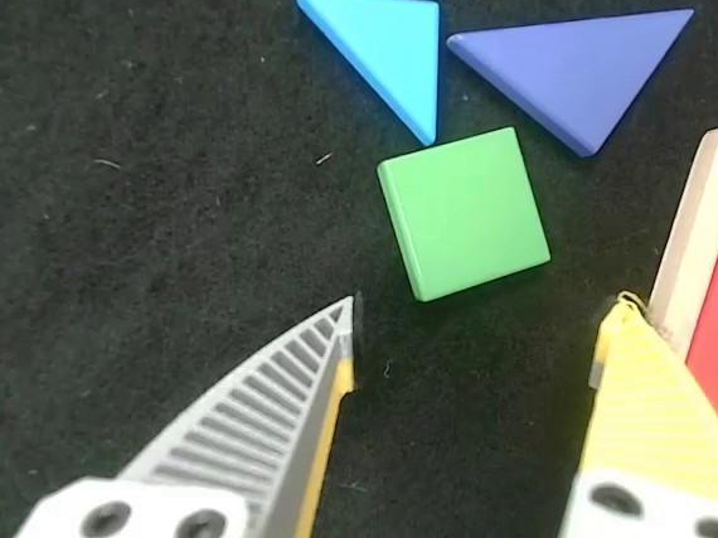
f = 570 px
Q1. Please tell me the depth of the light blue triangle at (383, 49) as seen from the camera. No need to be exact.
A1. I'd say 14 cm.

Q2. Please report the distance between the lens and the green square at (462, 212). No need to be exact.
A2. It's roughly 14 cm from the lens.

Q3. will need to grip the green square at (462, 212), how wide is it
No need to be exact.
A3. My estimate is 4 cm.

Q4. What is the depth value of the dark blue triangle at (572, 69)? No need to be exact.
A4. 14 cm, roughly.

